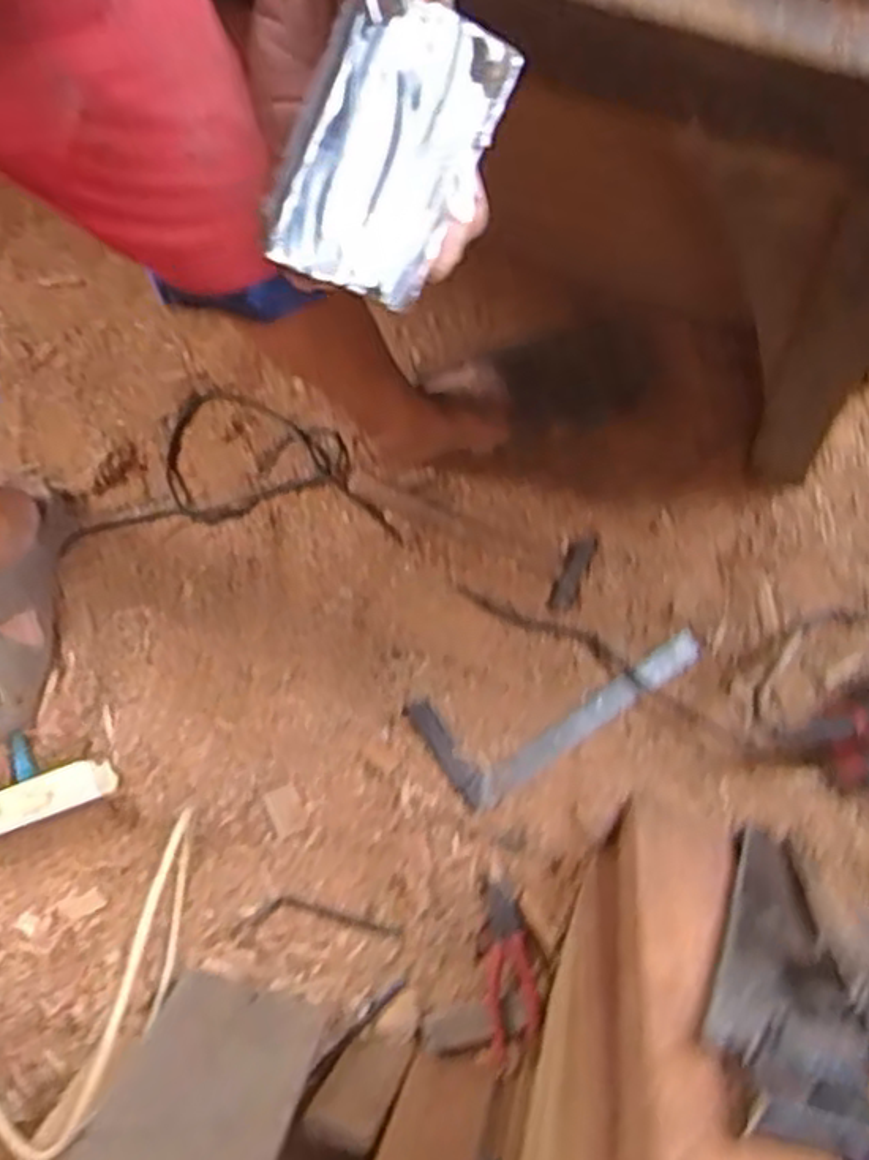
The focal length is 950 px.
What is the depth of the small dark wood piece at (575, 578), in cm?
106.2
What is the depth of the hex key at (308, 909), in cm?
97.9
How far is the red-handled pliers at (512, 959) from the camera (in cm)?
96.5
